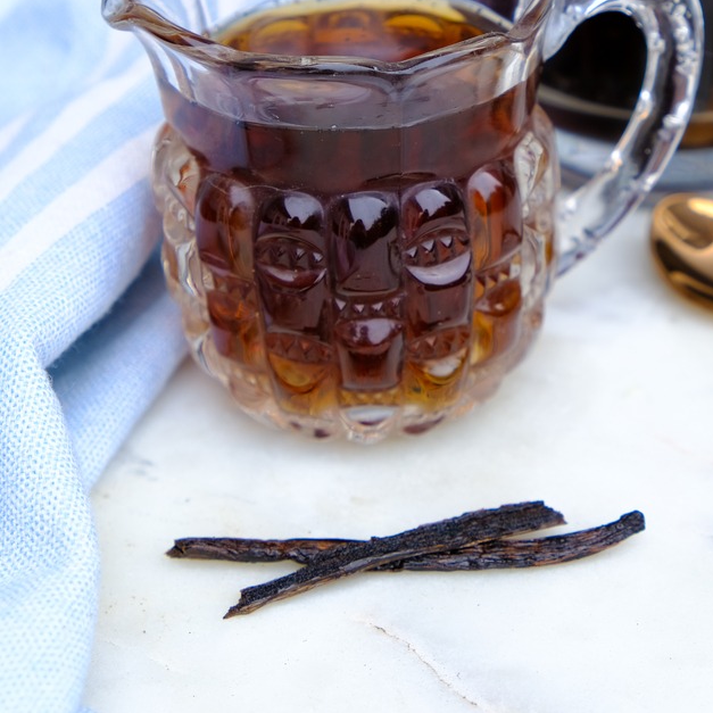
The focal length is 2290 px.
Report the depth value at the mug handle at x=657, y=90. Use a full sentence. From the viewpoint of this photo, the mug handle at x=657, y=90 is 0.409 metres away.
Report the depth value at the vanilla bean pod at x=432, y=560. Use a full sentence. From the viewpoint of this photo, the vanilla bean pod at x=432, y=560 is 0.367 metres away.
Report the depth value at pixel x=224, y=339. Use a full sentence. From the viewpoint of this photo, pixel x=224, y=339 is 0.386 metres away.
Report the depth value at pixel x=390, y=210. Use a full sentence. From the viewpoint of this photo, pixel x=390, y=210 is 0.368 metres away.
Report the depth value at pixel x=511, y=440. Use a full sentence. From the viewpoint of this photo, pixel x=511, y=440 is 0.394 metres away.
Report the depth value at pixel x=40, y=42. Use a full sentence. From the viewpoint of this photo, pixel x=40, y=42 is 0.474 metres away.
